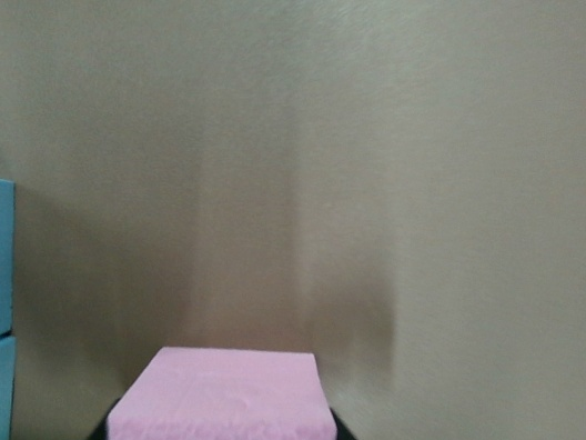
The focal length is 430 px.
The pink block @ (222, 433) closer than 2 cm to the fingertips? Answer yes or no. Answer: no
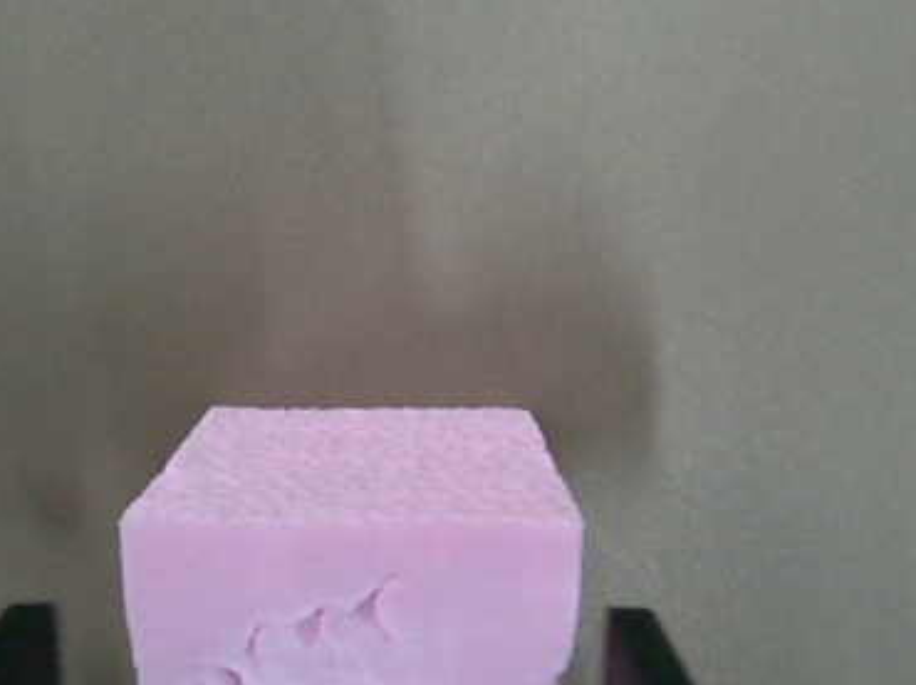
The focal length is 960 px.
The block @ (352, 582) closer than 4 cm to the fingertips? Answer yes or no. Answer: no
